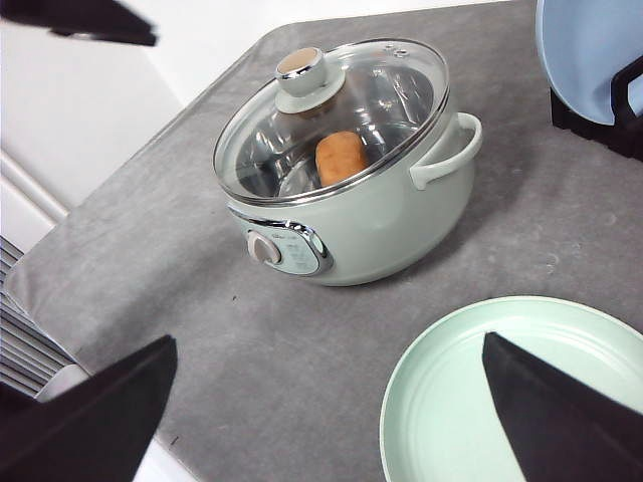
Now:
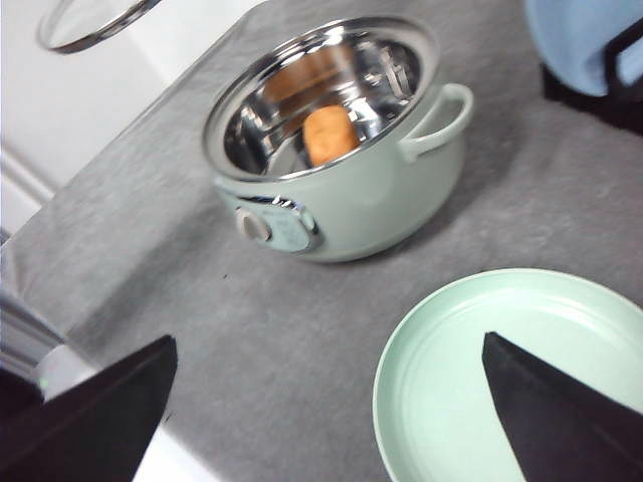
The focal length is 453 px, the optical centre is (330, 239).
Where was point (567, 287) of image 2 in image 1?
[576, 316]
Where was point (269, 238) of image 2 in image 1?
[279, 261]
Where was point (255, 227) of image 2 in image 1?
[266, 250]
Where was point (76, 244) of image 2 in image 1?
[88, 263]
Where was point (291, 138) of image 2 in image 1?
[303, 162]
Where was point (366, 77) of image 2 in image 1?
[377, 104]
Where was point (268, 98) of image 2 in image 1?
[281, 123]
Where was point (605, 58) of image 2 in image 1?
[612, 88]
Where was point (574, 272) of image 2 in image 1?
[583, 300]
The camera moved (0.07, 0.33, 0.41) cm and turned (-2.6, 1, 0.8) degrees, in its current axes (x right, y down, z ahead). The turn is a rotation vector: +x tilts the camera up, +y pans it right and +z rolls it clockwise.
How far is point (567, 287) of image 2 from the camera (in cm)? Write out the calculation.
Match in image 1: (576, 316)
Lens distortion: small
Without the rotation = (576, 316) rotated by (2.6, -1, -0.8) degrees = (565, 291)
Parallax in y = 291 − 287 = 4 px, too small to triangulate
Depth by eye ≈ 33.5 cm
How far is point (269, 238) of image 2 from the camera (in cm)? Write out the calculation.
Match in image 1: (279, 261)
Lens distortion: small
Without the rotation = (279, 261) rotated by (2.6, -1, -0.8) degrees = (271, 241)
Parallax in y = 241 − 238 = 3 px, too small to triangulate
Depth by eye ≈ 41.4 cm
